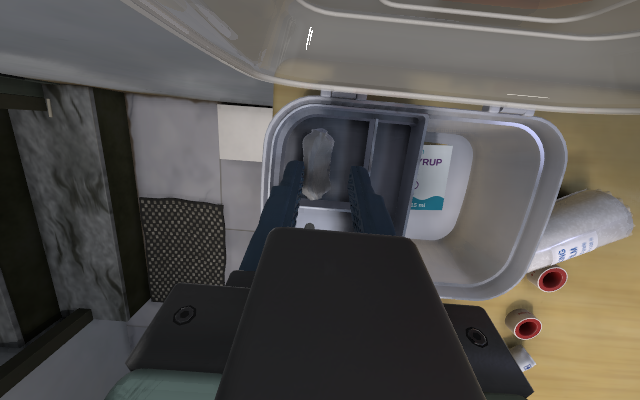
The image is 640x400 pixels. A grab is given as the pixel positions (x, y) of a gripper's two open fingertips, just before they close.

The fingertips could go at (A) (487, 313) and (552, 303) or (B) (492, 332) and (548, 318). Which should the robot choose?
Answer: B

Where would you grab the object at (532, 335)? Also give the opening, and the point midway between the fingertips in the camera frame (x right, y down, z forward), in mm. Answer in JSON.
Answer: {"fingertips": [[501, 333], [538, 307]], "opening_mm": 55, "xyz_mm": [253, 154, 310]}

